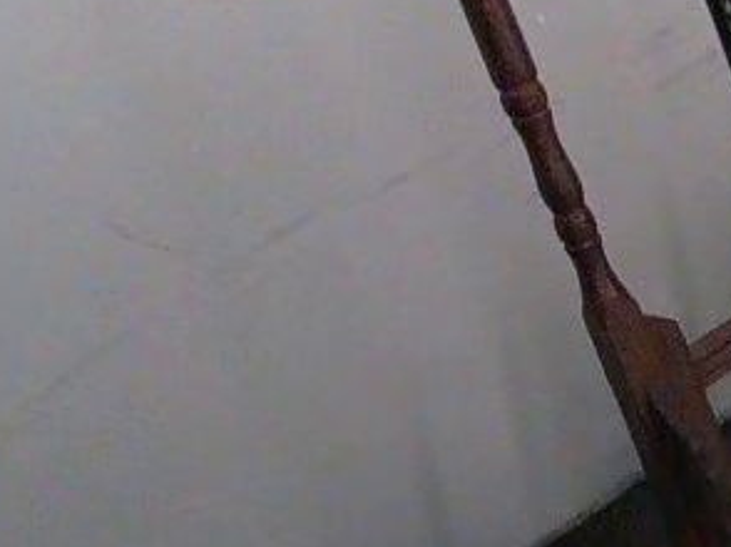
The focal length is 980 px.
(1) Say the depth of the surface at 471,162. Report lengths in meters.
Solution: I'd estimate 0.395 meters.
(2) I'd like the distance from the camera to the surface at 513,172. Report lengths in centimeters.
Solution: I'd say 40.0 centimeters.
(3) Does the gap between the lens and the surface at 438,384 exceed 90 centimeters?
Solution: No.
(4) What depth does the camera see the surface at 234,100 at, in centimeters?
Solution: It's 36.7 centimeters away.
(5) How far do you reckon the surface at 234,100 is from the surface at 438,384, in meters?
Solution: 0.143 meters
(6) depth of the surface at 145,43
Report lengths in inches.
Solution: The surface at 145,43 sits about 13.9 inches away.
